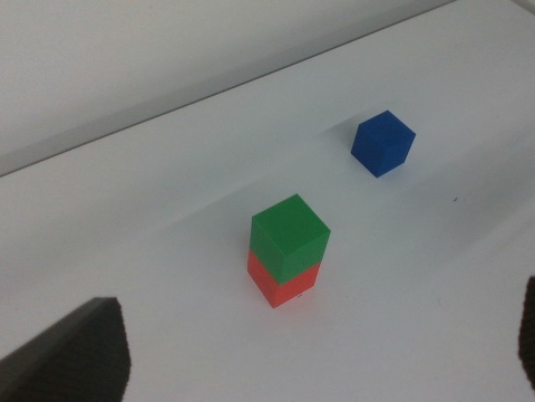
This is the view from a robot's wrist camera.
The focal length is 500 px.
Quick one: is the green cube seen at [290, 232] leftward of the tool tip? Answer yes or no.
Answer:
Yes.
how far in front of the tool tip is the green cube seen at [290, 232], along the approach
(in centimetres)
Answer:
28.8 centimetres.
